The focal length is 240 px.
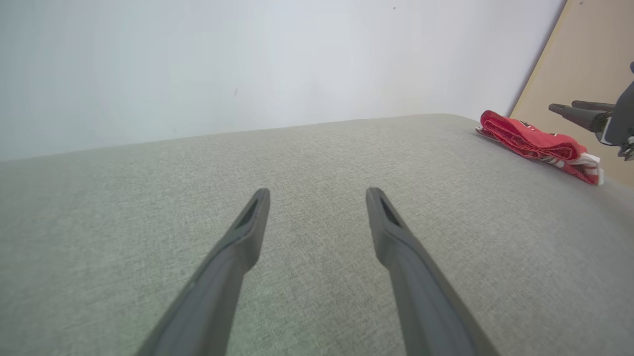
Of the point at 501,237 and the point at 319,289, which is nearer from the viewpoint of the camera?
the point at 319,289

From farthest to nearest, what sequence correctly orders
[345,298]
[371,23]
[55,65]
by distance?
[371,23]
[55,65]
[345,298]

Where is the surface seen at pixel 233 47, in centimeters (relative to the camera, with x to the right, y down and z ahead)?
(-15.2, -25.6, 43.1)

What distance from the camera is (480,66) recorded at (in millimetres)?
714

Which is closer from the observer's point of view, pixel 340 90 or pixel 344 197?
pixel 344 197

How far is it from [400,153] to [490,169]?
102mm

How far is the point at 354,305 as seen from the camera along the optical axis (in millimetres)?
114

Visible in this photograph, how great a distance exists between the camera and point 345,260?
135 millimetres

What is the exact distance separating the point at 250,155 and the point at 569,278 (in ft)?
0.862

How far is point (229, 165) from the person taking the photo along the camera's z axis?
220 millimetres

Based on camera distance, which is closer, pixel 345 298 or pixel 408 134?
pixel 345 298

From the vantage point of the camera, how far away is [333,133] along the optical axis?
33.4cm

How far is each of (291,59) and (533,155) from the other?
448 mm

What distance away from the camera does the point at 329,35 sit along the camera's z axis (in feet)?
1.627

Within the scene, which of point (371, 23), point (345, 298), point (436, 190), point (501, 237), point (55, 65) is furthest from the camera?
point (371, 23)

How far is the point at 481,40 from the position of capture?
2.186 feet

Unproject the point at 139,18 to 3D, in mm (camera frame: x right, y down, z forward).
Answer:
(-273, -263, 355)

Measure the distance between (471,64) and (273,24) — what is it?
59.8 centimetres

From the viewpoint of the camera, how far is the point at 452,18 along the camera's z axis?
1.961ft

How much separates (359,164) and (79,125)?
471 millimetres

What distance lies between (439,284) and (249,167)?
189mm

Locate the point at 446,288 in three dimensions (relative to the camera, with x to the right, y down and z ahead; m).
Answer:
(0.034, 0.026, 0.063)

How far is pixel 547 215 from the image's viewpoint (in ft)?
0.668
